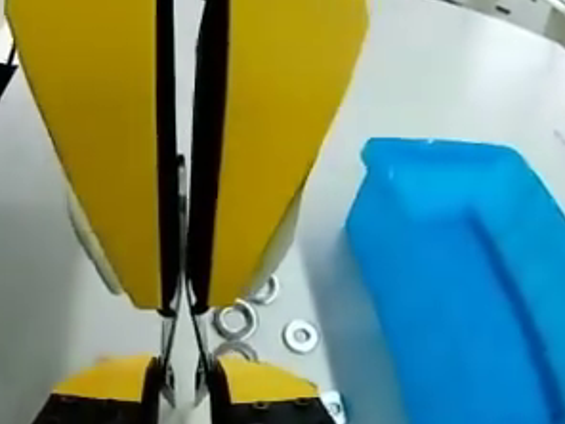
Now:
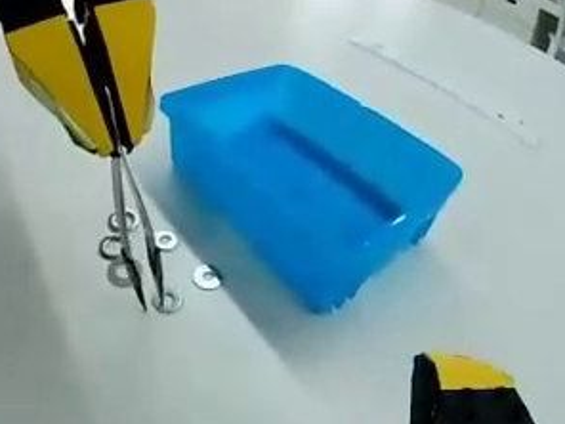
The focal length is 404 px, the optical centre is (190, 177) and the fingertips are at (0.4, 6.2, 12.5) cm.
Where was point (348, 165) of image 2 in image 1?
[532, 309]
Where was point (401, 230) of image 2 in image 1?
out of view
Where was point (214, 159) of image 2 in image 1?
[397, 245]
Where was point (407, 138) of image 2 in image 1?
out of view
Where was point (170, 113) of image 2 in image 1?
[370, 163]
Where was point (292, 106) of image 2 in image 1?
[504, 206]
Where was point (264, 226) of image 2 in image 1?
[426, 370]
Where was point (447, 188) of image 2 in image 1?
out of view
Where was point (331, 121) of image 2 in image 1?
[538, 245]
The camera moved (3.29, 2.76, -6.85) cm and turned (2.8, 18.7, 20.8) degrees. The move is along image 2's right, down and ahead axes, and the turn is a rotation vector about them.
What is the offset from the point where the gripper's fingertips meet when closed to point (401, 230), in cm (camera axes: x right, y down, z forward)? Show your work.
In image 1: out of view, so can't triangulate
Depth ≈ 17.1 cm
Right of the camera ≈ 10.0 cm
Down from the camera ≈ 2.5 cm
Offset = (right, down, depth) - fingertips = (10.0, 2.5, 17.1) - (0.4, 6.2, 12.5) = (9.6, -3.7, 4.6) cm
Would closing now pinch that exact spot? no
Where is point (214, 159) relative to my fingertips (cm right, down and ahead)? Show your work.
In image 1: (397, 245)
Lens distortion: too large to triangulate
Depth ≈ 22.9 cm
Right of the camera = (x - centre x) × depth / focal length = (214 - 190) × 22.9 / 404 = 1.4 cm
Down from the camera = (y - centre y) × depth / focal length = (159 - 177) × 22.9 / 404 = -1.0 cm
Offset = (right, down, depth) - fingertips = (1.4, -1.0, 22.9) - (0.4, 6.2, 12.5) = (1.0, -7.2, 10.4) cm
Would closing now pinch that exact spot? no
